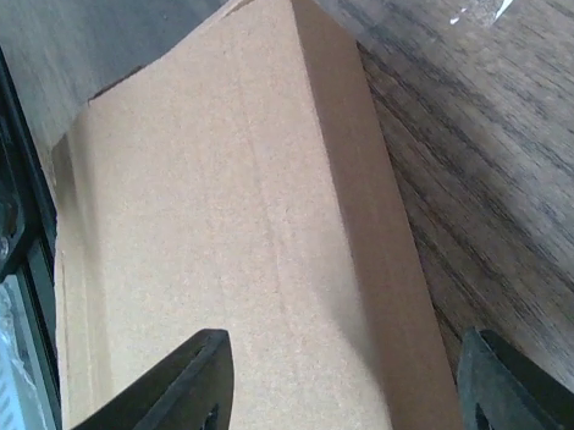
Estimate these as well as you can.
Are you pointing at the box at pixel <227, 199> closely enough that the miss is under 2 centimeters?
no

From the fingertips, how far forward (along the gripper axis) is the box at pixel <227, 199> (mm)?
52

